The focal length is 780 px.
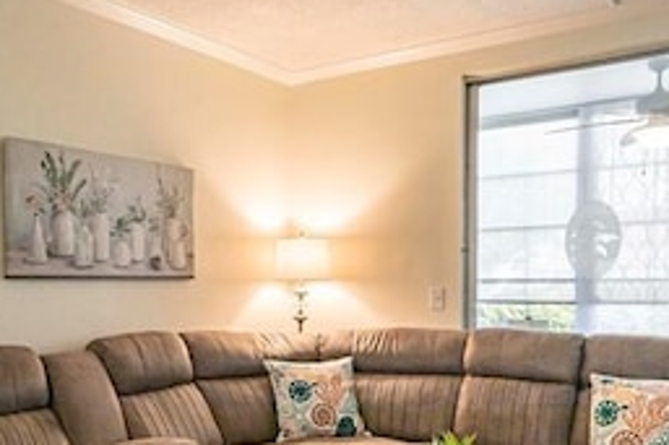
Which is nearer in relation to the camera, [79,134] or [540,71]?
[79,134]

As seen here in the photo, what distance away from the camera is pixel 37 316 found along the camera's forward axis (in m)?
3.34

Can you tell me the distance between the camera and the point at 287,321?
5.01m

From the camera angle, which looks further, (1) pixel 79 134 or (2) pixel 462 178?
(2) pixel 462 178

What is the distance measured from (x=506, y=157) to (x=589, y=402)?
1515 mm

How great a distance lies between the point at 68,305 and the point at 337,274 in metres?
1.89

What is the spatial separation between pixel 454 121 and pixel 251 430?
2121 millimetres

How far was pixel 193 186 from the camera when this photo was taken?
4.30m

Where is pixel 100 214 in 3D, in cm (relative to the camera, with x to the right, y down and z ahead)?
(-114, -3, 366)

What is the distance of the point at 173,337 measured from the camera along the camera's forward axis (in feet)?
12.4

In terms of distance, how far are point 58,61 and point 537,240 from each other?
2.69 m

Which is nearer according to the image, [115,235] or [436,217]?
[115,235]

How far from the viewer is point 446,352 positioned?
416 cm

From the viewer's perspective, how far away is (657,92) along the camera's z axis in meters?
4.28

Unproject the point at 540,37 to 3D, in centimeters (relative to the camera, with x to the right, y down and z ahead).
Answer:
(106, -96, 449)

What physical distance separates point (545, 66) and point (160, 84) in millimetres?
2063

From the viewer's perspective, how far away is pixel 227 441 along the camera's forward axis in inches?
148

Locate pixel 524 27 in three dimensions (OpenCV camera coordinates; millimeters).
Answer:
(981, -1016, 4485)

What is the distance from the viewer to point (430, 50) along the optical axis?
186 inches

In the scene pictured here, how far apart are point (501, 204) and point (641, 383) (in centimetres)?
141

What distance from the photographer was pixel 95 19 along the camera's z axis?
3.74 meters
